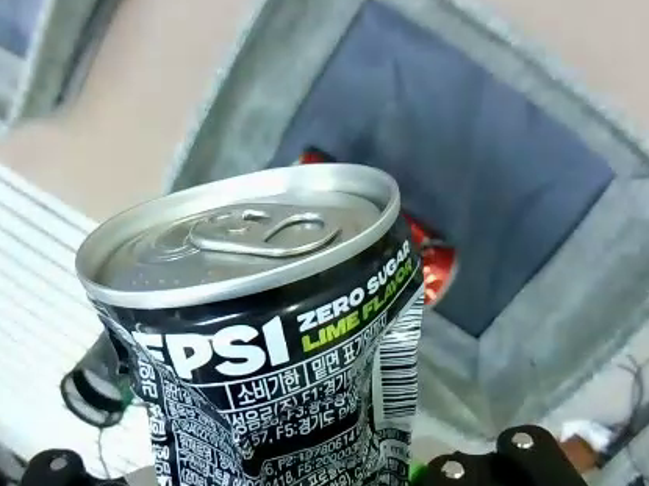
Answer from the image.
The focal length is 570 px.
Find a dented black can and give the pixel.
column 263, row 375
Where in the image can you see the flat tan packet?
I can't spot any flat tan packet.
